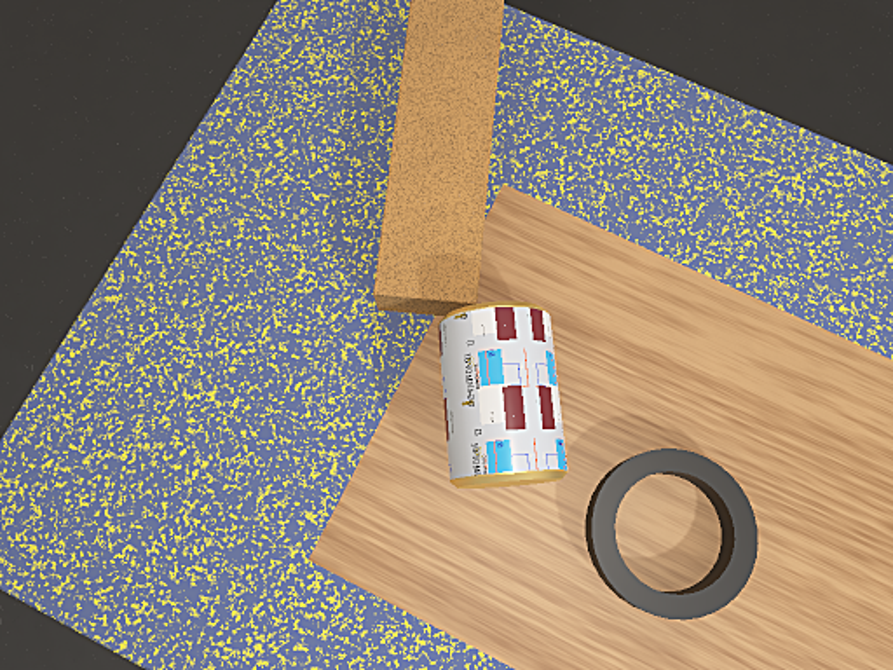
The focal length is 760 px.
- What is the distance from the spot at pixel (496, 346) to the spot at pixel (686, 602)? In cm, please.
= 19.9
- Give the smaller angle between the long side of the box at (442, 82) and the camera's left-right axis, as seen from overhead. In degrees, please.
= 84
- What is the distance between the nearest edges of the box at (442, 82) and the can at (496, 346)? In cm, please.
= 0.9
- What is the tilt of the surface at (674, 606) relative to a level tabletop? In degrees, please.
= 0
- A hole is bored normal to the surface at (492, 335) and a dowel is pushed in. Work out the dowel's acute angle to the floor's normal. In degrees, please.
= 7
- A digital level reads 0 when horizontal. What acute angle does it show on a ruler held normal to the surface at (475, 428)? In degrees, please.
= 57
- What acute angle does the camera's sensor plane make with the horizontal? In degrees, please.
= 14
